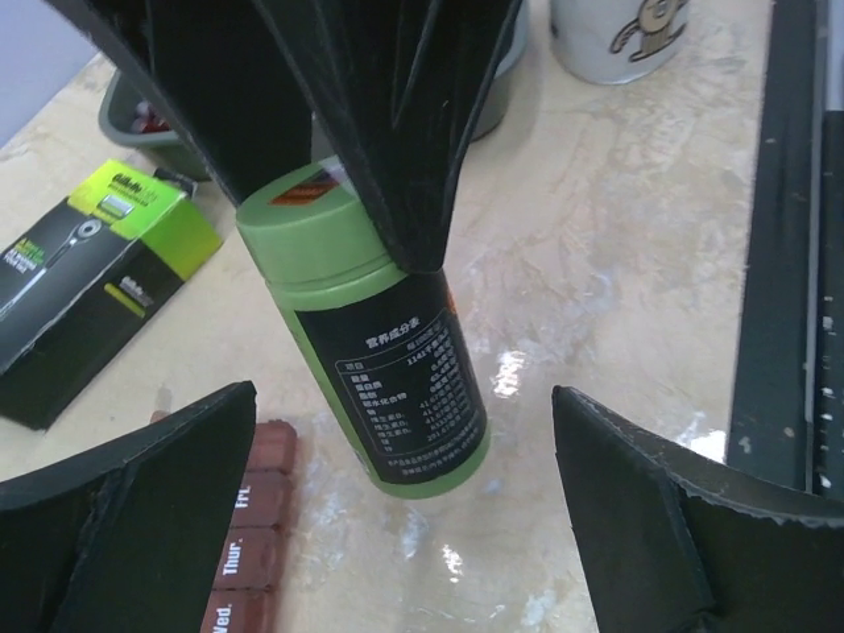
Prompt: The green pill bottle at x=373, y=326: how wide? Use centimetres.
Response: 4.4 cm

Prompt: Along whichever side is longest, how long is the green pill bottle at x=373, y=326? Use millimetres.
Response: 110 mm

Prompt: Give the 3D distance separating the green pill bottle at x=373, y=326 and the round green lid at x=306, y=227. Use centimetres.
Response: 3.0 cm

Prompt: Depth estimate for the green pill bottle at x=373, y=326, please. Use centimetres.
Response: 13.2 cm

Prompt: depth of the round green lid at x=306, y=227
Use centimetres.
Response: 11.8 cm

